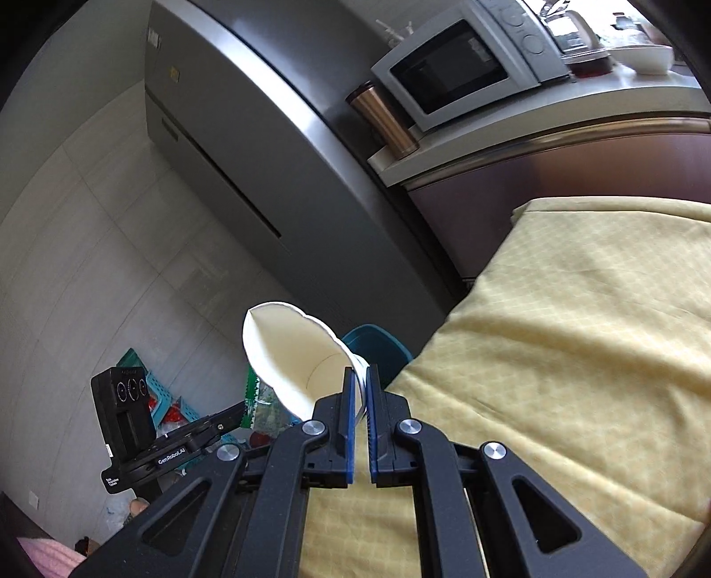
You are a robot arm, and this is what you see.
Between the spot at pixel (280, 373) and the spot at pixel (145, 217), the one that comes first in depth is the spot at pixel (280, 373).
Seen from the camera, the spot at pixel (517, 140) lies at a depth of 0.349 meters.
The spot at pixel (163, 327) is at a depth of 1.118 meters.
The 3D distance between the spot at pixel (163, 327) and the spot at pixel (236, 291) comes to 0.442 meters.
The spot at pixel (548, 335) lies at roughly 0.160 meters from the camera.
